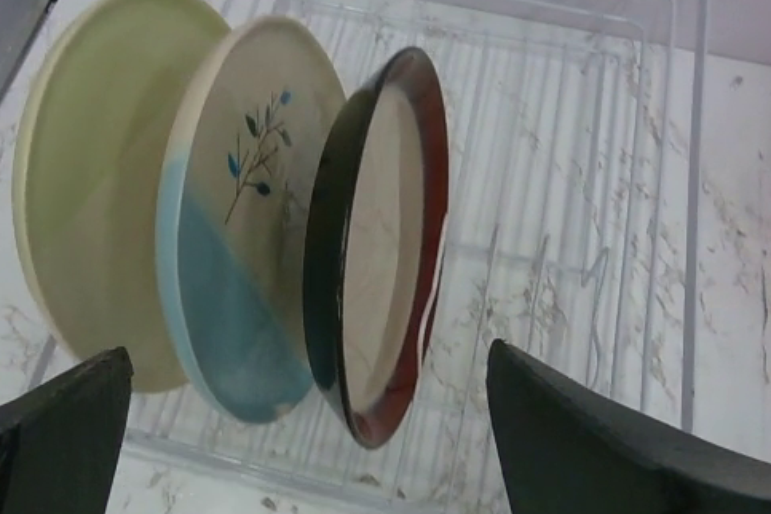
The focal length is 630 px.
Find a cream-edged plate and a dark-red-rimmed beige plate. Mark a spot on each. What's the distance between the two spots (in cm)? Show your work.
Cream-edged plate: pixel (264, 99), depth ≈ 30.2 cm
Dark-red-rimmed beige plate: pixel (377, 211), depth ≈ 32.0 cm
Gap across the image ≈ 7.7 cm
Depth gap = 32.0 - 30.2 = 1.8 cm
Straight-line distance = √(gap across the image² + depth gap²) = √(7.7² + 1.8²) = 7.9 cm
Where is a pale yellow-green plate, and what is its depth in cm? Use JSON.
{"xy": [107, 90], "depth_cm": 28.2}
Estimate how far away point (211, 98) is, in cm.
25.3
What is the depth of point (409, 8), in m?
0.52
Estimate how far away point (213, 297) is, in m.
0.27
